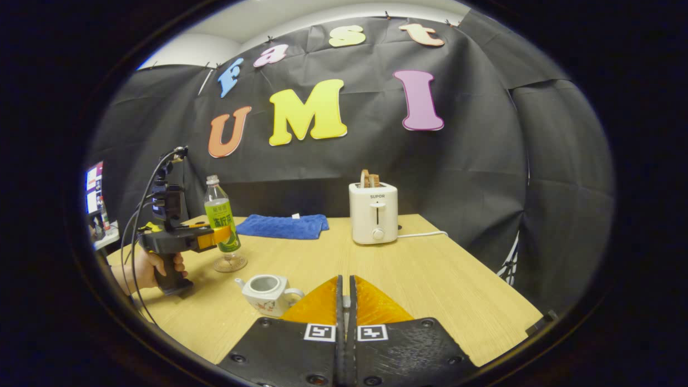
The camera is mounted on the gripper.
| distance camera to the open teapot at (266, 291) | 0.185 metres. |
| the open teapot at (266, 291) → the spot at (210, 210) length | 0.241 metres. |
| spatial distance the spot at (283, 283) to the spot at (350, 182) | 0.549 metres. |
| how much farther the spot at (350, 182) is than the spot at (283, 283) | 0.504 metres. |
